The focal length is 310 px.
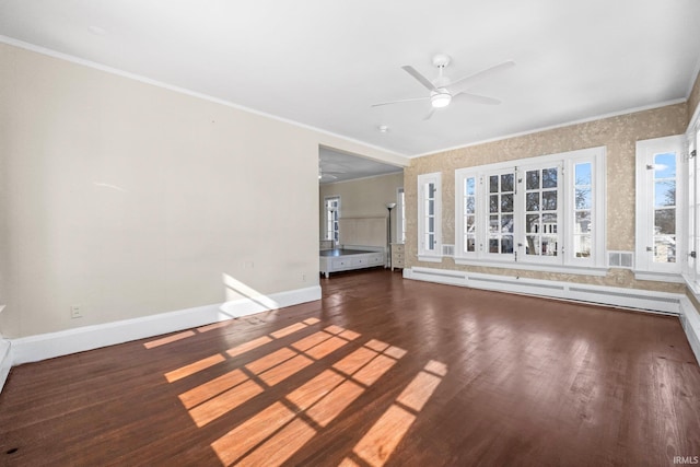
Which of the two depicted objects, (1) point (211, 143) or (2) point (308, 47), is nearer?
(2) point (308, 47)

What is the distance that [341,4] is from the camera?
2287 millimetres

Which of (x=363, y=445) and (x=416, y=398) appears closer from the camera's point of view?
(x=363, y=445)

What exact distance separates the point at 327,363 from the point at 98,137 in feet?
10.7

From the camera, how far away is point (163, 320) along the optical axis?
3547mm

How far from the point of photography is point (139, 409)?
211 cm

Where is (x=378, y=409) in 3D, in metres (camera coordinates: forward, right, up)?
(2.08, 0.20, -1.19)

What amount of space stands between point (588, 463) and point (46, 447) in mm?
2986

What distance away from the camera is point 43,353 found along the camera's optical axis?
286 centimetres

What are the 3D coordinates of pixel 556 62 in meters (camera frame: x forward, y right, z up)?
(3.11, 2.10, 1.73)

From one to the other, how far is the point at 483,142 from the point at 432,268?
9.20 ft

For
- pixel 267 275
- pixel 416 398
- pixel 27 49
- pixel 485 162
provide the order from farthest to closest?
pixel 485 162
pixel 267 275
pixel 27 49
pixel 416 398

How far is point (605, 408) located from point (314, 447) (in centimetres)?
197

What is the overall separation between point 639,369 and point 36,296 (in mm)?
5448

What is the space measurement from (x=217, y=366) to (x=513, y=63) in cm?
364

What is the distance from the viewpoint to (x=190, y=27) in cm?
256

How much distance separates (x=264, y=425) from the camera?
1913mm

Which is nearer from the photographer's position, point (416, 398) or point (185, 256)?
point (416, 398)

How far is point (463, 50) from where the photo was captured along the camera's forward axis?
287 cm

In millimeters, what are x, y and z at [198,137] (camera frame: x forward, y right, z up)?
(3850, -1905, 1210)

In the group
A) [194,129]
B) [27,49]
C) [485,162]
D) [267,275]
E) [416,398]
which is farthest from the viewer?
[485,162]

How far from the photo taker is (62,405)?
7.10 ft

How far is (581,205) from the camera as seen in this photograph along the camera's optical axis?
4918mm
